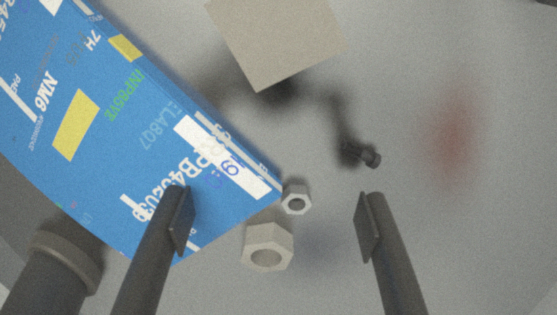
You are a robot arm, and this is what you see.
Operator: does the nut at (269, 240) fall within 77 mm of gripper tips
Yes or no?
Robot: Yes.
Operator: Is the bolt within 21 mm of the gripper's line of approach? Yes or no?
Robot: No.
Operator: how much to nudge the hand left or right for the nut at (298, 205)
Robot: 14 mm right.
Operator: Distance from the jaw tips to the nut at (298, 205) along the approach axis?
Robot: 19 mm.
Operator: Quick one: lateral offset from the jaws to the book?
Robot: 84 mm left.
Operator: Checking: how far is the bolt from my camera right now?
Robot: 144 mm.
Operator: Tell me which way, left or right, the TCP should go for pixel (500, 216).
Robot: Right.
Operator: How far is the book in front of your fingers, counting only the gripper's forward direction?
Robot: 9 mm.
